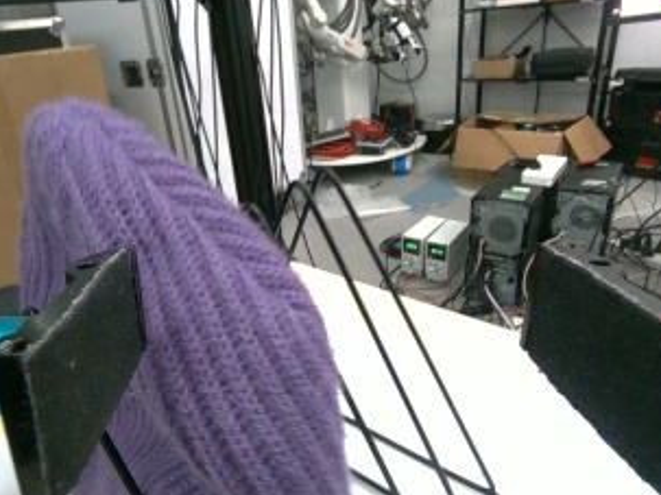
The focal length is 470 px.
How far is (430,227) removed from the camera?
177.3 cm

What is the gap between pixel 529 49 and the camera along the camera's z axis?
2.939 meters

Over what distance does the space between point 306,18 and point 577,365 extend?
258.0 centimetres

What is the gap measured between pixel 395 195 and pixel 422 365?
2.195 metres

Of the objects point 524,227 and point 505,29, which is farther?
point 505,29

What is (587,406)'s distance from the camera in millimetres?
89

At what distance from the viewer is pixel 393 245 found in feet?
6.086

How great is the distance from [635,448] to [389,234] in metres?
2.032

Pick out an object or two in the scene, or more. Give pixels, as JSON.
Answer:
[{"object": "beanie", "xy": [182, 319]}]

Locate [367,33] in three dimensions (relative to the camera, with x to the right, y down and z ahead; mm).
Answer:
(206, -1228, 2758)

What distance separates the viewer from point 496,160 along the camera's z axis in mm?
2449

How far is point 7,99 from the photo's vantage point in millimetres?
1385

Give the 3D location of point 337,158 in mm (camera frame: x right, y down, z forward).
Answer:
(31, -520, 2781)

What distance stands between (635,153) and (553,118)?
1.357 ft

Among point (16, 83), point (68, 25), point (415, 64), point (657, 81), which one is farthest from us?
point (415, 64)

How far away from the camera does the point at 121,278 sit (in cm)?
8.6

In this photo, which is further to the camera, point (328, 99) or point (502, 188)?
point (328, 99)

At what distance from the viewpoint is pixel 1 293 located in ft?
0.781
